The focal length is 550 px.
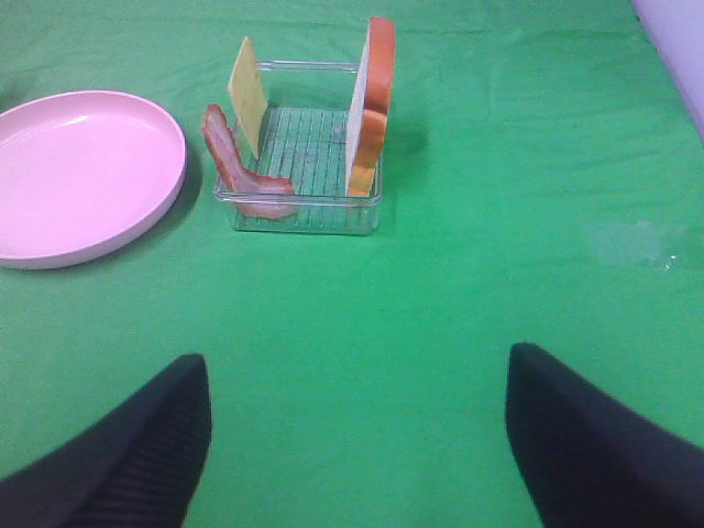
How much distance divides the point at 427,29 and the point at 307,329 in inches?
17.60

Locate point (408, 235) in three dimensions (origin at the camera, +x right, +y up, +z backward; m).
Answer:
(0.048, 0.007, -0.466)

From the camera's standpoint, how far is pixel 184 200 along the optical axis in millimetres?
488

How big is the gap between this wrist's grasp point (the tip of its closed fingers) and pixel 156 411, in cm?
4.4

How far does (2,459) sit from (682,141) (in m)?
0.627

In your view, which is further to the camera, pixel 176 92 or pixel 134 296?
pixel 176 92

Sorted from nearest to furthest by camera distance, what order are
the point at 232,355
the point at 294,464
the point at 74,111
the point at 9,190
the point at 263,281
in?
the point at 294,464
the point at 232,355
the point at 263,281
the point at 9,190
the point at 74,111

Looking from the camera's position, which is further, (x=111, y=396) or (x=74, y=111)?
(x=74, y=111)

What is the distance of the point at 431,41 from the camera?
66.5 cm

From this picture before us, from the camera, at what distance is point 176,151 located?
0.507m

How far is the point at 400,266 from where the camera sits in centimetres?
44.5

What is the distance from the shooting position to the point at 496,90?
601 millimetres

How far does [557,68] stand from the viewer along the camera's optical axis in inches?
24.75

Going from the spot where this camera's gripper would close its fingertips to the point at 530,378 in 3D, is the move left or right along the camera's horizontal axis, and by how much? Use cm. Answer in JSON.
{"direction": "right", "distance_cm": 3.4}

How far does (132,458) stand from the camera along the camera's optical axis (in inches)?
3.17

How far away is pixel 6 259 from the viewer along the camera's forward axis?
411 mm

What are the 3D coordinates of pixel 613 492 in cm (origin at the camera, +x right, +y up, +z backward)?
(3.7, -3.5, -7.8)

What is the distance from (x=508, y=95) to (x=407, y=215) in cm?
21.4

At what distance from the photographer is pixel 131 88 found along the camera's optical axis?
23.41 inches

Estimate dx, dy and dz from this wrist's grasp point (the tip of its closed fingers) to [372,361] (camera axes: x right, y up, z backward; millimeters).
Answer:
(14, -51, -269)

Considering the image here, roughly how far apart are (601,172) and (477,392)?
267mm

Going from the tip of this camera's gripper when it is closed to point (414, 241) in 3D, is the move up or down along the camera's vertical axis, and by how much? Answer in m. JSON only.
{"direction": "up", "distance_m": 0.034}

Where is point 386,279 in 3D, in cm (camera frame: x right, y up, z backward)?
(2.7, -2.8, -43.6)

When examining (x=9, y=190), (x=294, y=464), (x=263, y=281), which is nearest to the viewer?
(x=294, y=464)

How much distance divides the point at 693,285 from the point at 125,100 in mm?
528

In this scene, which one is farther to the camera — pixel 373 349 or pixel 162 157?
pixel 162 157

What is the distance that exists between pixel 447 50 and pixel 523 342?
39.3cm
